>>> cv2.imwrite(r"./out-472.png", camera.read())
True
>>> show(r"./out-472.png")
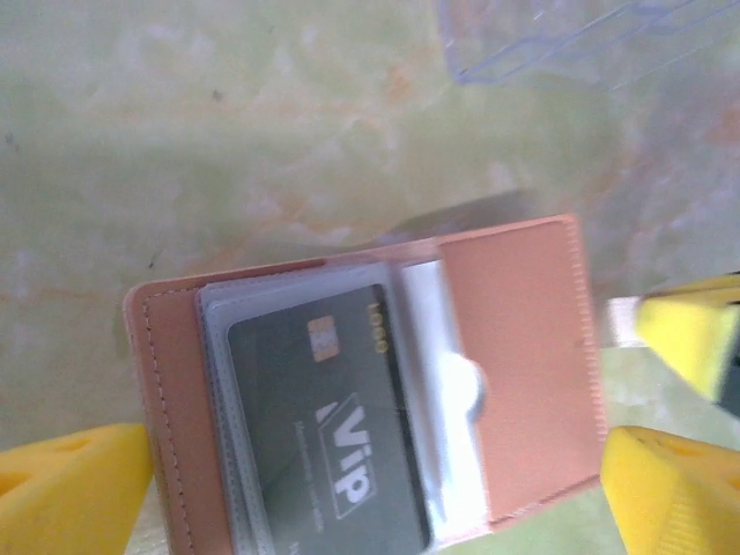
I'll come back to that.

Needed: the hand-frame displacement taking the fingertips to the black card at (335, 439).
1.0 cm left, 2.1 cm down, 1.2 cm forward.

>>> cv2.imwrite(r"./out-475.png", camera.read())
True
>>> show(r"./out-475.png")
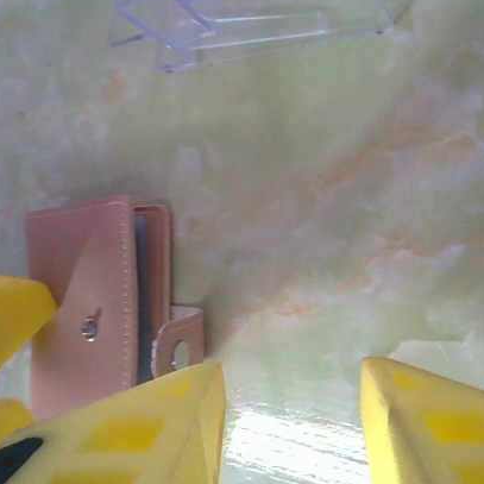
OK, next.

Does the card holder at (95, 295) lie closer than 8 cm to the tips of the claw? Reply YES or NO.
NO.

